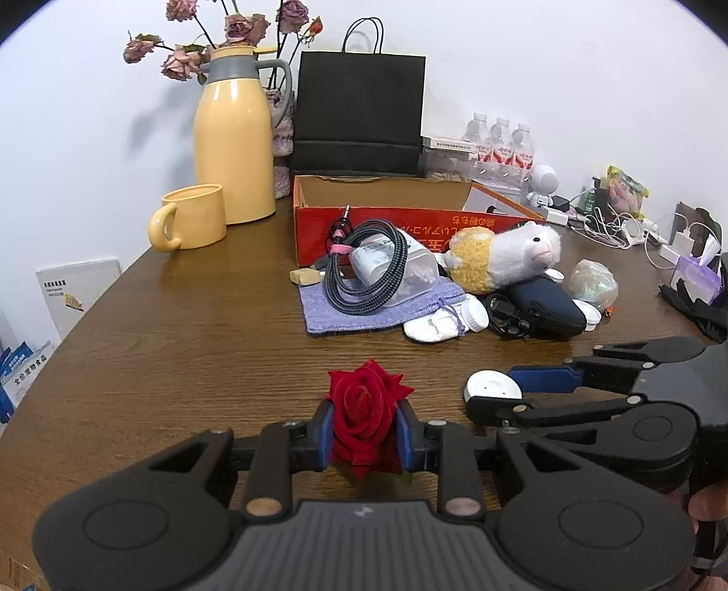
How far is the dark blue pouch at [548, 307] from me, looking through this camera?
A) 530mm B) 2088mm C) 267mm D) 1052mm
C
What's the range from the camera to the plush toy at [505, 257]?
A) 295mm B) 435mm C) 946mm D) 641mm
A
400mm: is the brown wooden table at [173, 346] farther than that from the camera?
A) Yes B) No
B
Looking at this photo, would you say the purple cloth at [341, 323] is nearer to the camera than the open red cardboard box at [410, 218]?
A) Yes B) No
A
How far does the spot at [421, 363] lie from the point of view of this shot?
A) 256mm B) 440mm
A
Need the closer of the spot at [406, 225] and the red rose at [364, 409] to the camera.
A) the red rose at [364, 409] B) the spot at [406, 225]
A
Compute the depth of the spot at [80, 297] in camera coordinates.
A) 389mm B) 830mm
B
